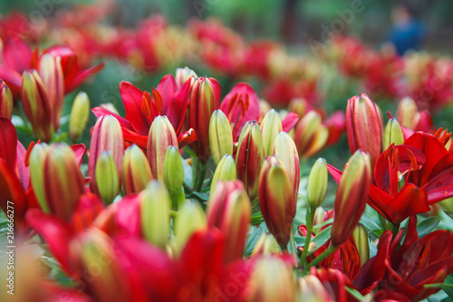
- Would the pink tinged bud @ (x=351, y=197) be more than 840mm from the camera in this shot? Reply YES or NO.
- NO
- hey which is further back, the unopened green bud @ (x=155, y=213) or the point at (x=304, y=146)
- Probably the point at (x=304, y=146).
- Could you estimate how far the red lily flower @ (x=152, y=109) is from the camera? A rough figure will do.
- Somewhere near 694mm.
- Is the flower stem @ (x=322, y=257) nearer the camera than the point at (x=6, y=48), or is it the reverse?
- The flower stem @ (x=322, y=257) is nearer.
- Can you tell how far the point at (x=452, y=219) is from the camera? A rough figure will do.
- The depth is 788mm.
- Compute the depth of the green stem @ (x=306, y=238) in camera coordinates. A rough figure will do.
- I'd say 637mm.
